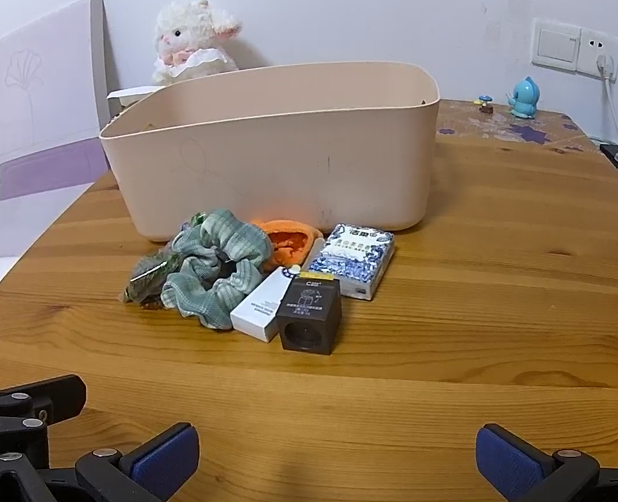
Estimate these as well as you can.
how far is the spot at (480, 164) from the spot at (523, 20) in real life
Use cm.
37.2 centimeters
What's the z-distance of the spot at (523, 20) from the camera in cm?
62.4 centimeters
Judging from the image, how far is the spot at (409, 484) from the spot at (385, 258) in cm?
17.7 centimeters
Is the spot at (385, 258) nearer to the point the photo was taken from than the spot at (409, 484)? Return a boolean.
False
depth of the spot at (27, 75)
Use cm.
74.5 centimeters
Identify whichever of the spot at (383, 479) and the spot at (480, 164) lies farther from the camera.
The spot at (480, 164)
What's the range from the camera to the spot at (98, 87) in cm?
75.4 centimeters
